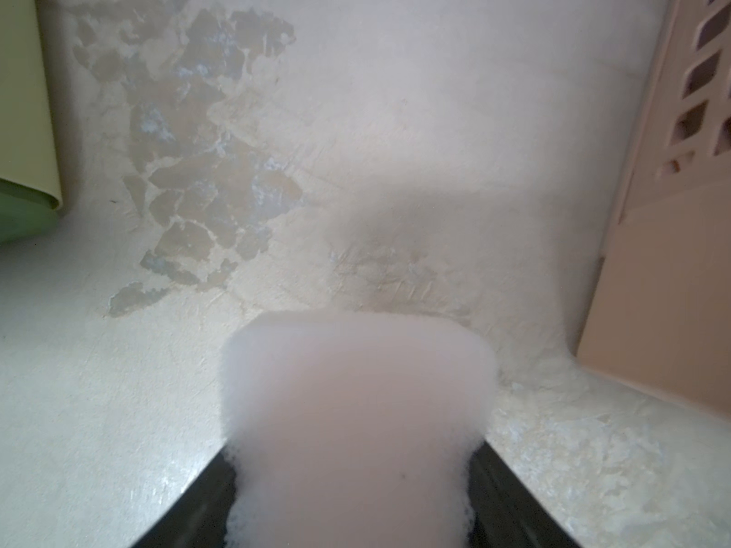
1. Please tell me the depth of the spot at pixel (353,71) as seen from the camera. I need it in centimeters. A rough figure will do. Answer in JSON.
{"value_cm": 16}
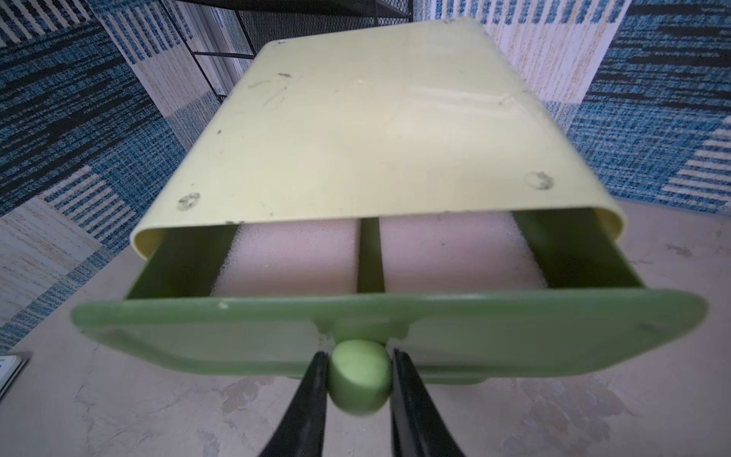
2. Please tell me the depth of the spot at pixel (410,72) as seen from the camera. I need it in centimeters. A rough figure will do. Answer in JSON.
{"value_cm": 16}
